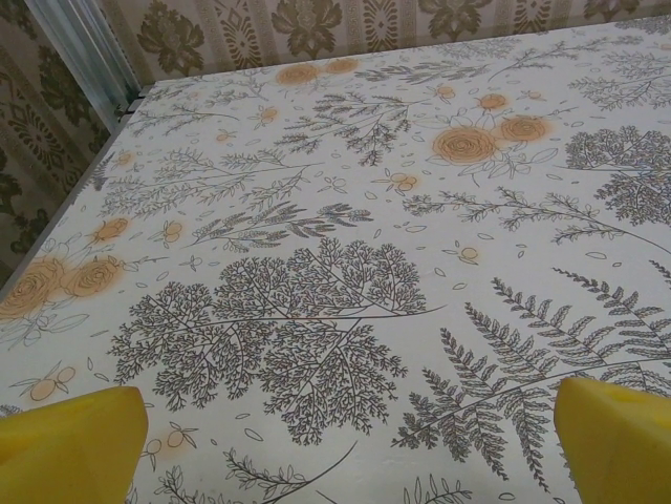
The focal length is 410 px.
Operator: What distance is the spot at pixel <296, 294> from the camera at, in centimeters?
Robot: 20.7 centimeters
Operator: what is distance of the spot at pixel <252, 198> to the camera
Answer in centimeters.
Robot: 26.3 centimeters
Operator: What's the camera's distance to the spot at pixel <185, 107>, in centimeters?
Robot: 36.1 centimeters
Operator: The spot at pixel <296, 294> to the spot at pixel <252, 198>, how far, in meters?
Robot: 0.086 meters
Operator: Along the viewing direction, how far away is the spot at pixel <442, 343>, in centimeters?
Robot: 17.8 centimeters
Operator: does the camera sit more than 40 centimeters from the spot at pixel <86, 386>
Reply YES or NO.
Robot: NO
